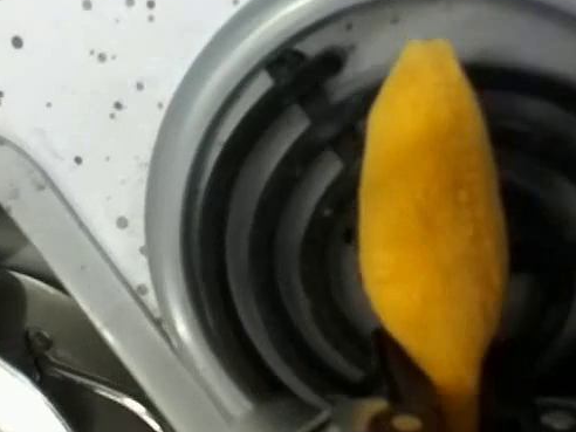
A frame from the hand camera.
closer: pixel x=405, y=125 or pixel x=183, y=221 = pixel x=405, y=125
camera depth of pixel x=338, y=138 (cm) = 19
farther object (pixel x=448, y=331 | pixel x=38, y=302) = pixel x=38, y=302
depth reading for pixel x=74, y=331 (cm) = 26
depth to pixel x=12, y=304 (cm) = 27
